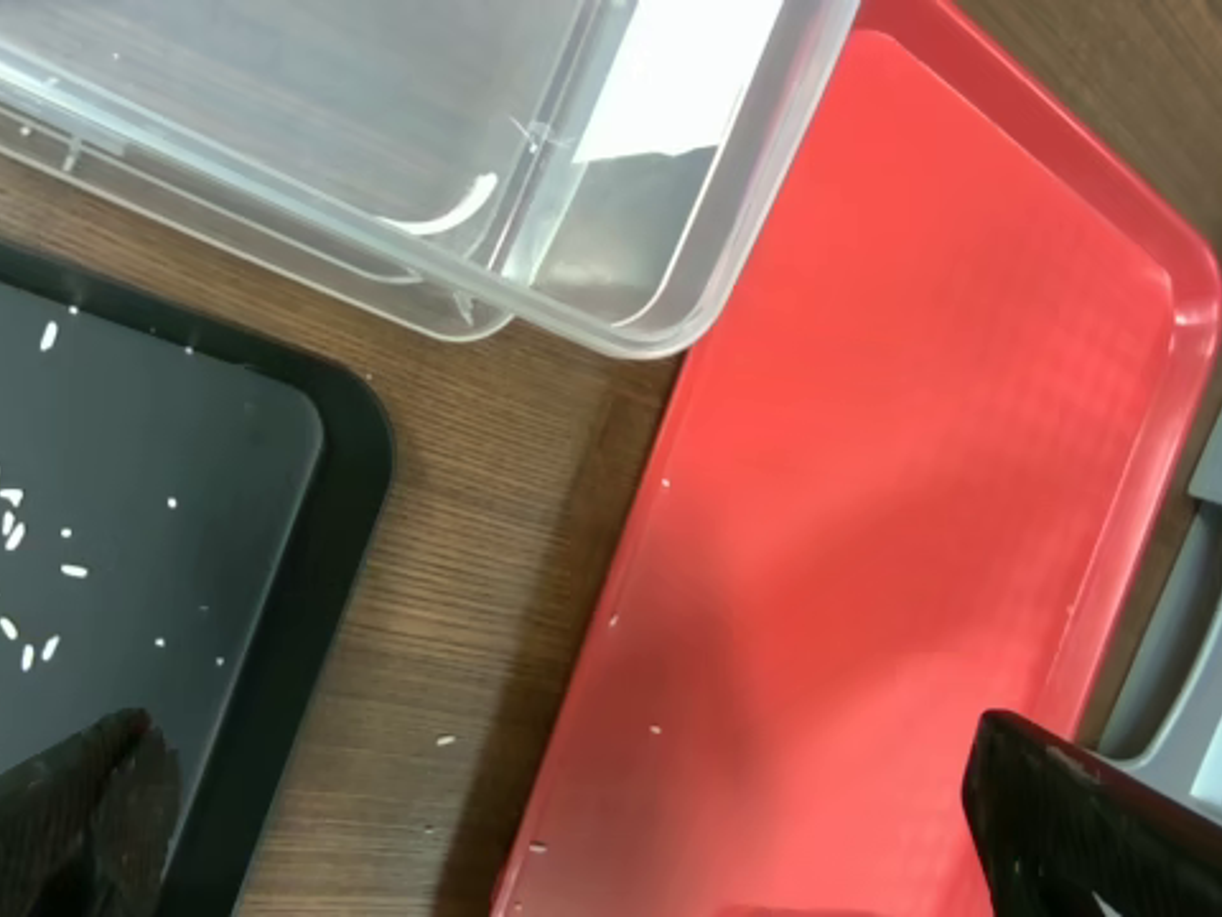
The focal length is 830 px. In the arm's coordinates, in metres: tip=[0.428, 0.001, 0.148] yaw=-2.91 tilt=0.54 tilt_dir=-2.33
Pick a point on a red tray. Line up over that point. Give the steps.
Red tray: at (940, 385)
Spot straight below the gripper: (335, 509)
Error right in the image ≈ 0.250 m
Error up in the image ≈ 0.024 m
Image right, in the arm's axes = (cos(yaw), sin(yaw)) = (cos(-2.91), sin(-2.91)) = (-0.973, -0.230)
Image up, in the arm's axes = (-sin(yaw), cos(yaw)) = (0.230, -0.973)
Move = error right × image right + error up × image up = 0.250 × (-0.973, -0.230) + 0.024 × (0.230, -0.973) = (-0.238, -0.081) m
New position = tip + move = (0.428, 0.001) + (-0.238, -0.081) = (0.190, -0.080) m
Length of the move = √((-0.238)² + (-0.081)²) = 0.251 m
Lined up before the move (within 0.02 m)? 0.251 ≥ 0.02, so no
